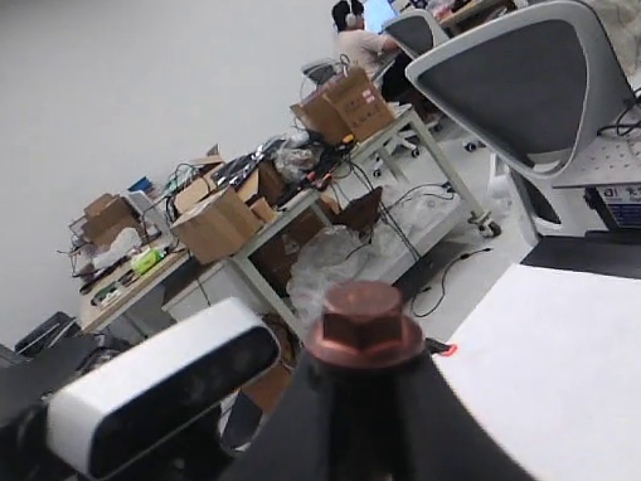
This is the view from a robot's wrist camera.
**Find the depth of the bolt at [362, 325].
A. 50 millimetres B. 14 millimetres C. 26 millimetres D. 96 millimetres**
D. 96 millimetres

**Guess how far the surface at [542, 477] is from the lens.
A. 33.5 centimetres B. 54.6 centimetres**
B. 54.6 centimetres

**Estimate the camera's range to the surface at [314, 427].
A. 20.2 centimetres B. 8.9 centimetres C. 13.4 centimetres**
B. 8.9 centimetres

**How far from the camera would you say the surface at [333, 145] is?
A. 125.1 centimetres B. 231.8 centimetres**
B. 231.8 centimetres

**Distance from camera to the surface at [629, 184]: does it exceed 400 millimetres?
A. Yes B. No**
A. Yes

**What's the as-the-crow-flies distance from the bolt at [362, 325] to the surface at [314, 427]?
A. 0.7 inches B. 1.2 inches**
A. 0.7 inches

